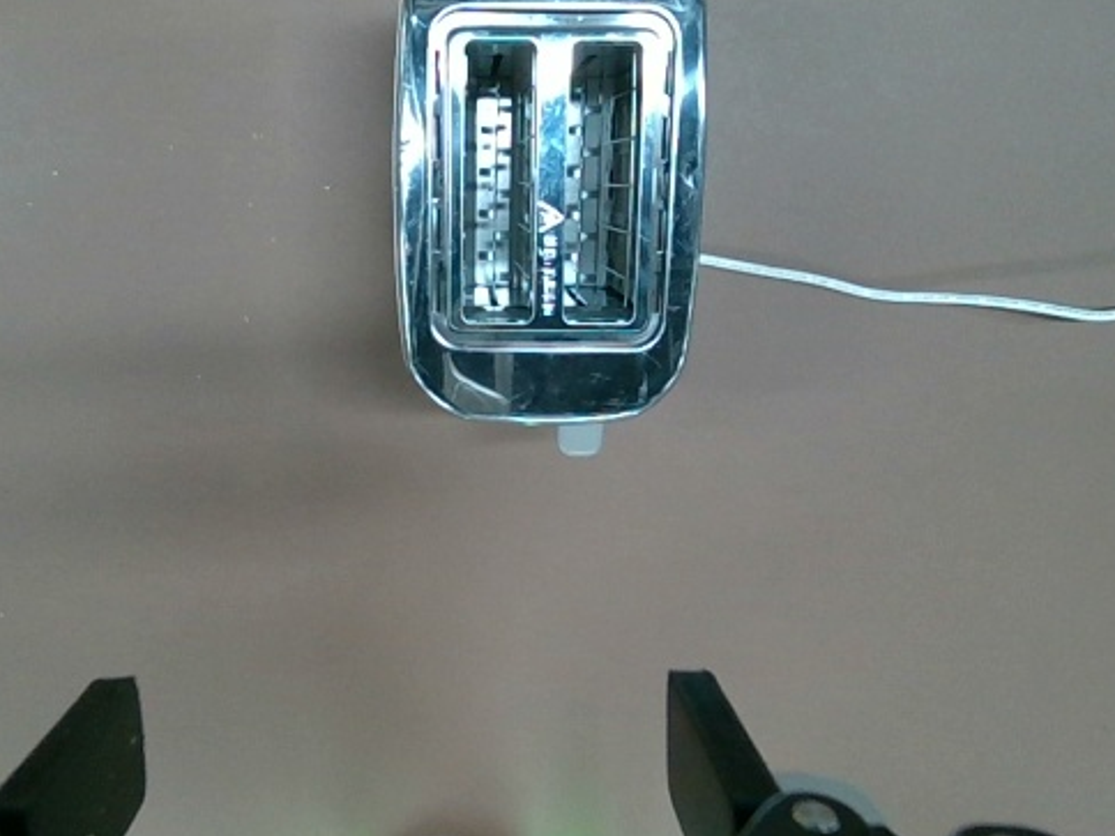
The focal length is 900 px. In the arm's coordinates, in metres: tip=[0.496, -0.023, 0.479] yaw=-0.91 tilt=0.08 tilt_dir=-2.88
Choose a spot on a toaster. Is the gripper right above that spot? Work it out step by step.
Toaster: pixel (551, 236)
Spot straight below the gripper: (454, 371)
Gap right in the image ~ 0.051 m
Gap up in the image ~ 0.068 m
Image right, in the arm's axes = (cos(yaw), sin(yaw)) = (cos(-0.91), sin(-0.91)) = (0.614, -0.790)
Image up, in the arm's axes = (-sin(yaw), cos(yaw)) = (0.790, 0.614)
Move = gap right * image right + gap up * image up = 0.051 * (0.614, -0.790) + 0.068 * (0.790, 0.614) = (0.085, 0.001) m
Target = tip + move = (0.496, -0.023) + (0.085, 0.001) = (0.581, -0.022) m
Length of the move = sqrt(0.085**2 + 0.001**2) = 0.085 m
Lined up (within 0.02 m)? 0.085 >= 0.02, so no
